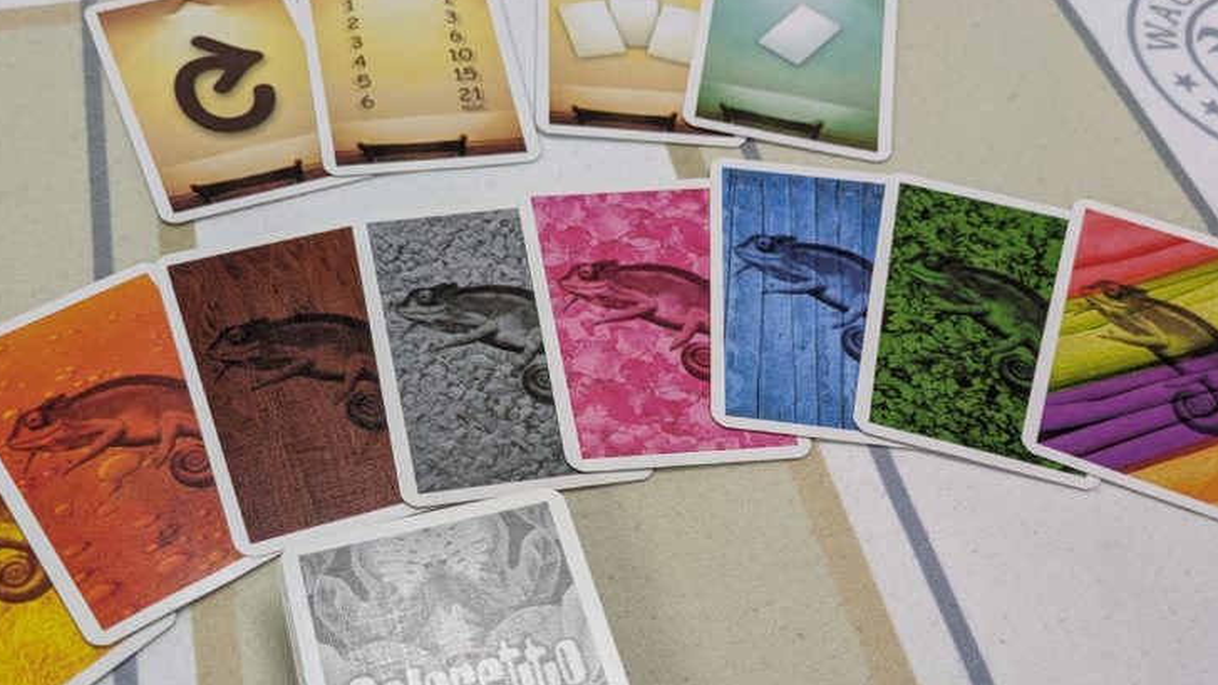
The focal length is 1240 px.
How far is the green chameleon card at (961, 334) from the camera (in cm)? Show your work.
Endpoints: (978, 192), (980, 465)
True size: about 6.9 cm
Size in pixels = sqrt((980 - 978)^2 + (465 - 192)^2) = 273 px
Distance from the camera = focal length * true size / size in pixels = 1240 * 6.9 / 273 = 31.3 cm
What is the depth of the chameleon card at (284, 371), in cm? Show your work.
Endpoints: (255, 245), (312, 528)
True size: about 6.8 cm
Size in pixels = sqrt((312 - 255)^2 + (528 - 245)^2) = 289 px
Distance from the camera = focal length * true size / size in pixels = 1240 * 6.8 / 289 = 29.2 cm
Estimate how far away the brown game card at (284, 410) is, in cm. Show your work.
Endpoints: (253, 246), (311, 529)
True size: about 6.8 cm
Size in pixels = sqrt((311 - 253)^2 + (529 - 246)^2) = 289 px
Distance from the camera = focal length * true size / size in pixels = 1240 * 6.8 / 289 = 29.2 cm
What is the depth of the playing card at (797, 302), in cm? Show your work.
Endpoints: (803, 168), (793, 435)
True size: about 6.6 cm
Size in pixels = sqrt((803 - 793)^2 + (435 - 168)^2) = 267 px
Distance from the camera = focal length * true size / size in pixels = 1240 * 6.6 / 267 = 30.7 cm
